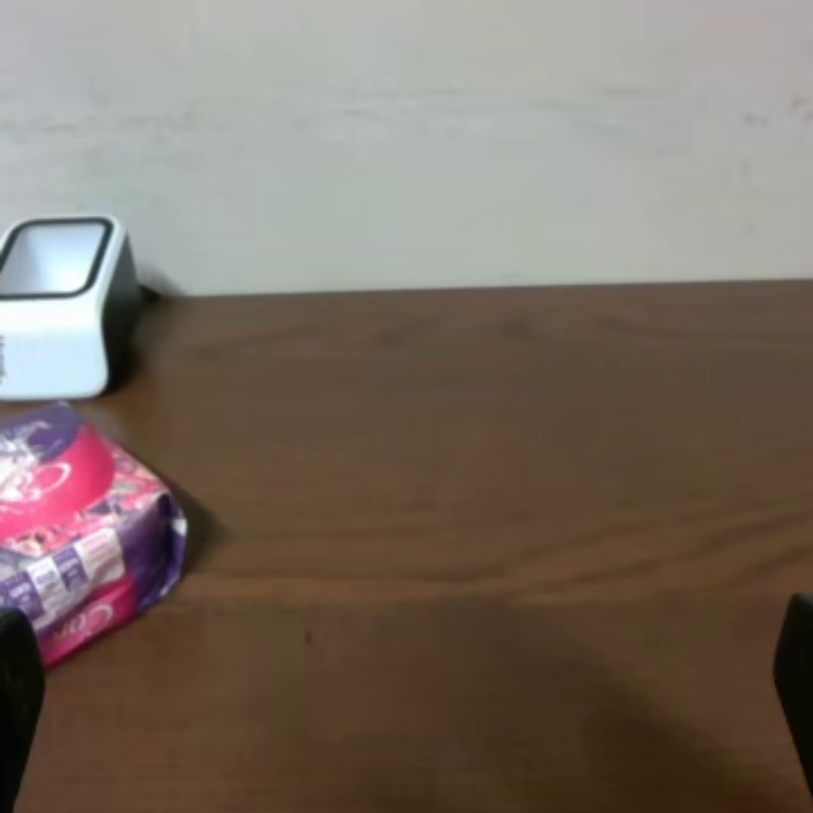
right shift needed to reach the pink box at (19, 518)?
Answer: No
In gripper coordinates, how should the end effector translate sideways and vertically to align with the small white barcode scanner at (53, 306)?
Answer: Left: 21.1 cm, then down: 5.9 cm
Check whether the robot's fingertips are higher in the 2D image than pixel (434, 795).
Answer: Yes
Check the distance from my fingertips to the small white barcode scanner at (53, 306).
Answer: 41.7 cm
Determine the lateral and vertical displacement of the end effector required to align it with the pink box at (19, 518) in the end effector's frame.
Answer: Left: 14.9 cm, then down: 8.9 cm
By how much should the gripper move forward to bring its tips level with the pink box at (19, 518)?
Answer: 16.9 cm
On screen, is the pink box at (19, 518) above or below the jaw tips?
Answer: Above
